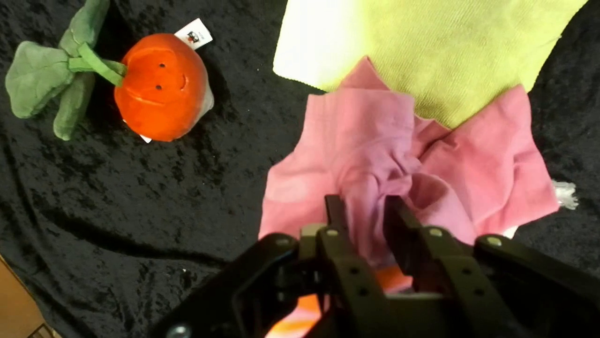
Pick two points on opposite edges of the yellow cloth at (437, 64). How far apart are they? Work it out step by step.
Physical size ≈ 20.9 cm
Edges: (273, 64), (542, 64)
Size in pixels = 542 - 273 = 269 px
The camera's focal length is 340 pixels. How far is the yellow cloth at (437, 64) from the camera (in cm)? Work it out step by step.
Distance = focal length * physical size / size in pixels = 340 * 20.9 / 269 = 26.4 cm
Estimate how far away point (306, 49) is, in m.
0.284
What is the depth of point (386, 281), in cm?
14.5
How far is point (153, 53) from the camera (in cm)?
25.4
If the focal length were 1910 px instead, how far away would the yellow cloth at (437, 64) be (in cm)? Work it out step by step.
Distance = focal length * physical size / size in pixels = 1910 * 20.9 / 269 = 148.4 cm
